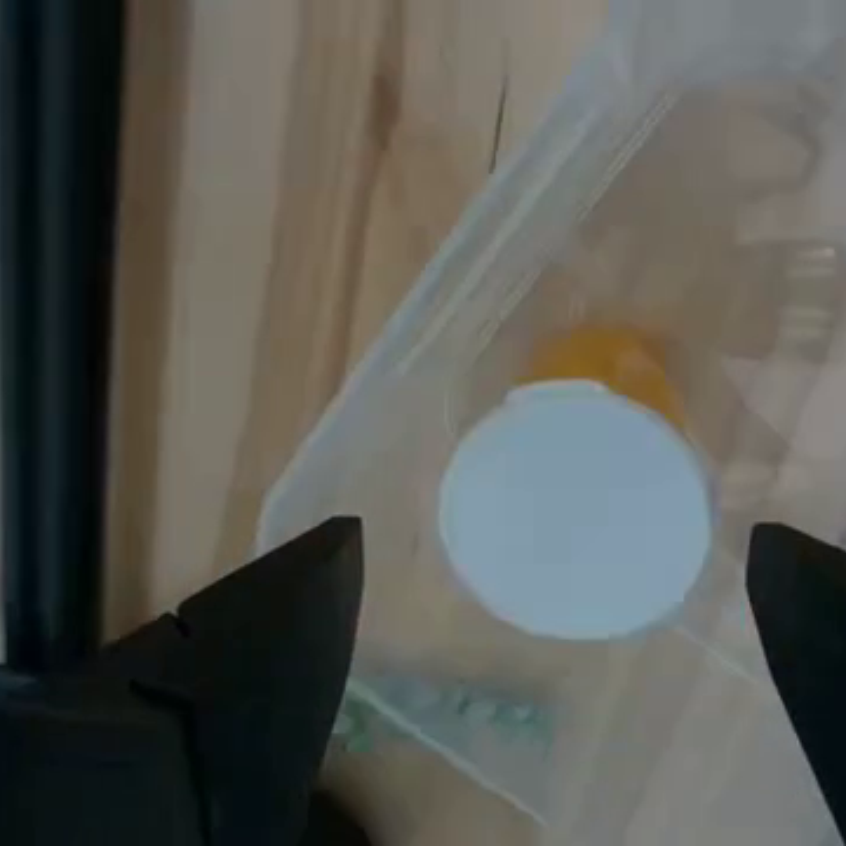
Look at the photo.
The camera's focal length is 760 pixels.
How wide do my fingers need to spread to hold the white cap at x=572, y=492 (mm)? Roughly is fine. 42
